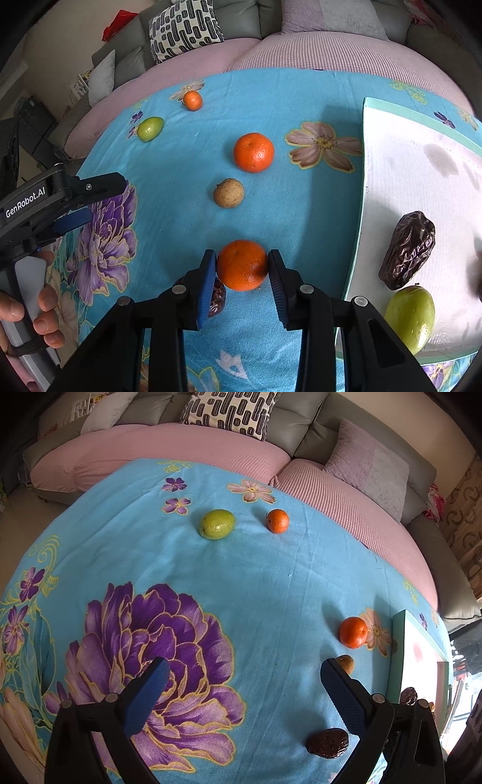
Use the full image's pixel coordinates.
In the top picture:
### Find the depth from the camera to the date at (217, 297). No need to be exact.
about 0.12 m

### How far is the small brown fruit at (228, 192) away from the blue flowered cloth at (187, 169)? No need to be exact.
about 0.08 m

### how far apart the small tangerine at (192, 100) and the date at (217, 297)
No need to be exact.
about 0.28 m

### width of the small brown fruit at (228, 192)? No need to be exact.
about 0.03 m

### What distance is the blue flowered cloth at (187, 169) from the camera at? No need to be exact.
about 0.21 m

